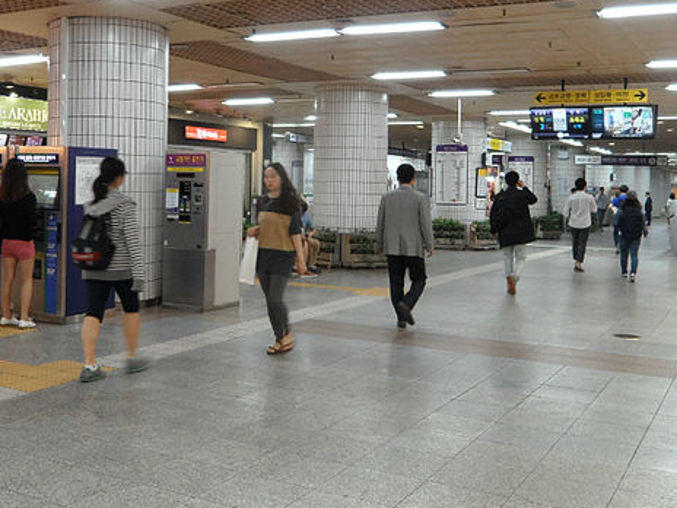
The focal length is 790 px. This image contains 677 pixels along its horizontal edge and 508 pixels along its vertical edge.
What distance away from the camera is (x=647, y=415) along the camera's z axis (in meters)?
5.26

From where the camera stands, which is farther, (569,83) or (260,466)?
(569,83)

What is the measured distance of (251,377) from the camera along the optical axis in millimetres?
5879

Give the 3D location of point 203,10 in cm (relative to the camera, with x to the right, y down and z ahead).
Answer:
(-151, -272, 855)

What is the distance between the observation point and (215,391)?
17.9ft

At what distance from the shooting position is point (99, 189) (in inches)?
219

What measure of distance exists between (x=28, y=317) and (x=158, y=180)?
235 cm

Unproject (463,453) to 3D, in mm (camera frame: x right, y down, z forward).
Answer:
(659, 1061, 4396)

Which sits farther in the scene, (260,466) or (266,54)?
(266,54)

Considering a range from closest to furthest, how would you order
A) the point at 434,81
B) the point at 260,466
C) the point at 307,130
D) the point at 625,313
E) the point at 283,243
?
the point at 260,466, the point at 283,243, the point at 625,313, the point at 434,81, the point at 307,130

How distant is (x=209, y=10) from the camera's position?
8.57m

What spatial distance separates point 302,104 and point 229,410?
14891 mm

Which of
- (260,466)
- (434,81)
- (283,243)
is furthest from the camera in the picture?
(434,81)

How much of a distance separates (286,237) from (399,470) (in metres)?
2.87

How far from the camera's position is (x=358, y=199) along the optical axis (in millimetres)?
15009

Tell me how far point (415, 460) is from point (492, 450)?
1.58ft

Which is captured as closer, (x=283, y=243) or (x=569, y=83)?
(x=283, y=243)

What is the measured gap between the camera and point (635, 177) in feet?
152

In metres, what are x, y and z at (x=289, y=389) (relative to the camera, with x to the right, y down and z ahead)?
(-0.35, 0.94, 5.57)

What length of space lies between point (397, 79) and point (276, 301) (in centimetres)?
835

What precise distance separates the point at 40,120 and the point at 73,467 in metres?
13.3

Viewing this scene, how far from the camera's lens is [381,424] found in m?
4.85

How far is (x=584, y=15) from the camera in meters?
8.79
